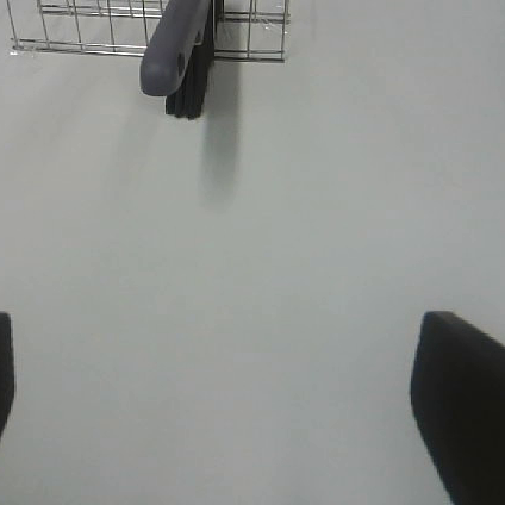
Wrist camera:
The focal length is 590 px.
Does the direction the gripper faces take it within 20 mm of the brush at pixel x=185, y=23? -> No
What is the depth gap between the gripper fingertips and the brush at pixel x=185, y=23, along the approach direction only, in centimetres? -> 37.8 cm
